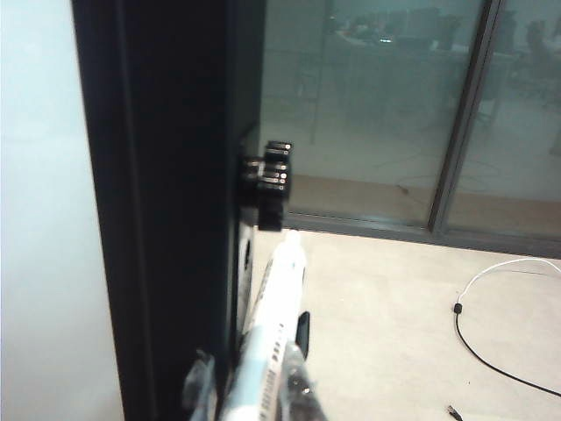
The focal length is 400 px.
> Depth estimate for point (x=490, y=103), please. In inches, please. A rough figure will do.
I'd estimate 60 in.
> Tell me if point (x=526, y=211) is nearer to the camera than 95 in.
yes
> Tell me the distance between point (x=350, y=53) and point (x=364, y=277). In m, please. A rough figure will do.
Best guess: 0.86 m.
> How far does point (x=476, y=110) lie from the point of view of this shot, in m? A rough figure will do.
I'd say 1.51 m.
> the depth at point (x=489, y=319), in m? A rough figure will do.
It's 1.41 m away.
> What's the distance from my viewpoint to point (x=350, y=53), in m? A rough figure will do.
1.49 m from the camera.
